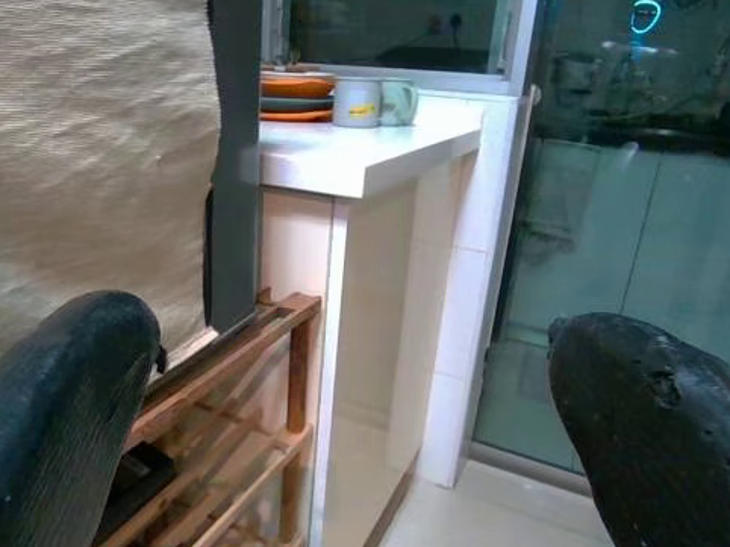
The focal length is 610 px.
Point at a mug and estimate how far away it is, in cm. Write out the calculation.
Pixel: (356, 109)
Edge pixels: (335, 101), (380, 101)
Apparent size = 380 - 335 = 45 px
Actual size: about 7.4 cm
Depth = focal length * actual size / apparent size = 610 * 7.4 / 45 = 100.3 cm
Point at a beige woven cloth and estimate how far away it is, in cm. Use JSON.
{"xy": [17, 88], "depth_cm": 33.1}
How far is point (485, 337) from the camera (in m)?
1.24
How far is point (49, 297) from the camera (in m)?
0.38
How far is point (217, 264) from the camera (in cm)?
55.2
